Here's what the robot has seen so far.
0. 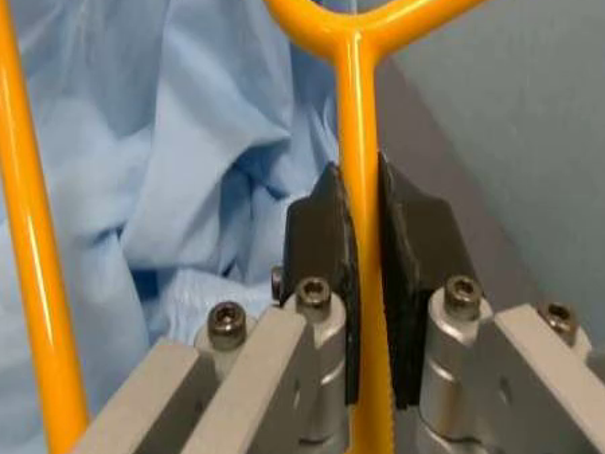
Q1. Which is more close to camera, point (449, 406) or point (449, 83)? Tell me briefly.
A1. Measured from the camera, the closer of point (449, 406) and point (449, 83) is point (449, 406).

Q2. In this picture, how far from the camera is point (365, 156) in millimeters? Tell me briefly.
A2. From where the picture was taken, point (365, 156) is about 124 millimeters away.

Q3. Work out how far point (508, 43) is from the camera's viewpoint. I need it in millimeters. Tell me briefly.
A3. Point (508, 43) has a depth from the camera of 479 millimeters.

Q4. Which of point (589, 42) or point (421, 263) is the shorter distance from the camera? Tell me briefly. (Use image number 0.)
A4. Of point (589, 42) and point (421, 263), the shallower in depth is point (421, 263).

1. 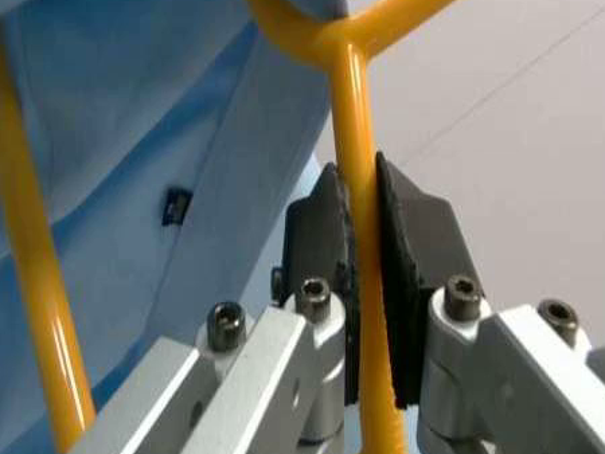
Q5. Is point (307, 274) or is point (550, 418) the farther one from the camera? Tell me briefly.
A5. Comparing how far point (307, 274) and point (550, 418) are from the camera, the farther is point (307, 274).

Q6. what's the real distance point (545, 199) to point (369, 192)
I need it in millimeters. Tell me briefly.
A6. The distance from point (545, 199) to point (369, 192) is 528 millimeters.

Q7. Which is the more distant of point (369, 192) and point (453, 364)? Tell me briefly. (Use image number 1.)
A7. Of point (369, 192) and point (453, 364), the one sitting further away is point (369, 192).

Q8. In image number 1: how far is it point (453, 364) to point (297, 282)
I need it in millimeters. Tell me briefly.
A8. From point (453, 364) to point (297, 282) it is 34 millimeters.

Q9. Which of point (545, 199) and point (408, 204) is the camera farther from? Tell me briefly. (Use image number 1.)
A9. When point (545, 199) and point (408, 204) are compared by camera distance, the farther is point (545, 199).

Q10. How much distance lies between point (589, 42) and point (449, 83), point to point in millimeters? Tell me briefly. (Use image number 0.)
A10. Going straight from point (589, 42) to point (449, 83) covers 156 millimeters.

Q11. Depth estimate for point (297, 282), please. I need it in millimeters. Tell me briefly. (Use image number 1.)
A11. The depth of point (297, 282) is 95 millimeters.

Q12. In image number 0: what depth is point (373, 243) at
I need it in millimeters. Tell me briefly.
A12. The distance from the camera to point (373, 243) is 121 millimeters.

